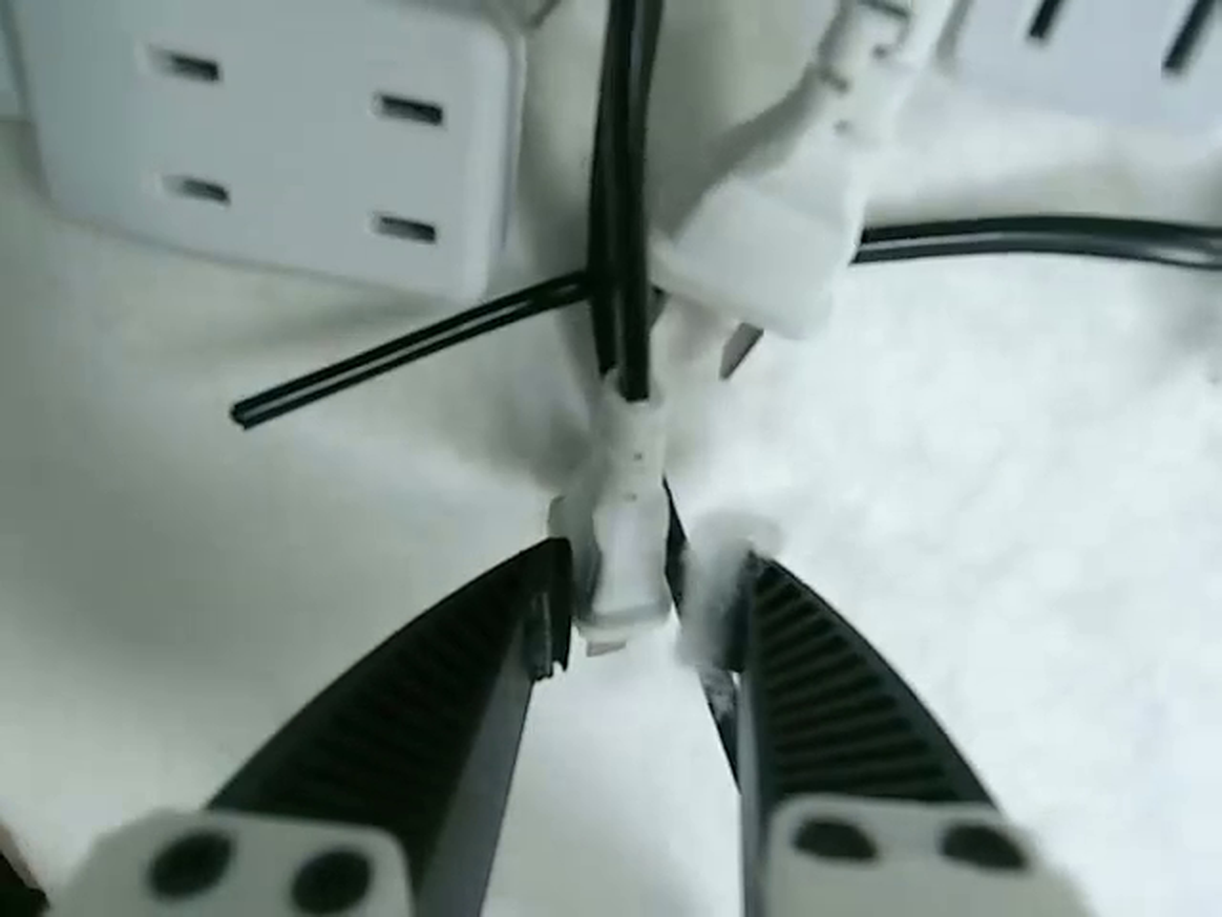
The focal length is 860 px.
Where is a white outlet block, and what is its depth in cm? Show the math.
Position in the image: (268, 132)
Edge pixels: (23, 75), (508, 165)
Size in pixels = √((508 - 23)² + (165 - 75)²) = 493 px
True size ≈ 4.9 cm
Depth = focal length · true size / size in pixels = 860 · 4.9 / 493 = 8.5 cm
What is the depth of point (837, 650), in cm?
10.5
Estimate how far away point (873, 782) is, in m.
0.085
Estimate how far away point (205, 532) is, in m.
0.137
